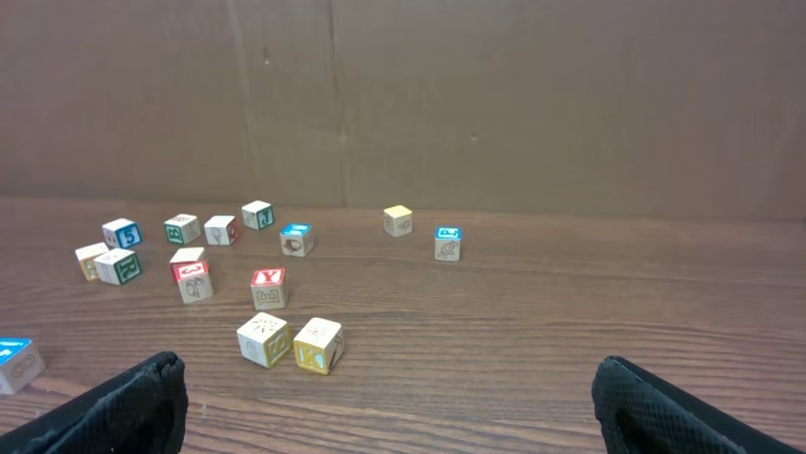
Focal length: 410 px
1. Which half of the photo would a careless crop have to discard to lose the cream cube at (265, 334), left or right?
Left.
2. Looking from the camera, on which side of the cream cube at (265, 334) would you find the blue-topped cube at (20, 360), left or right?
Left.
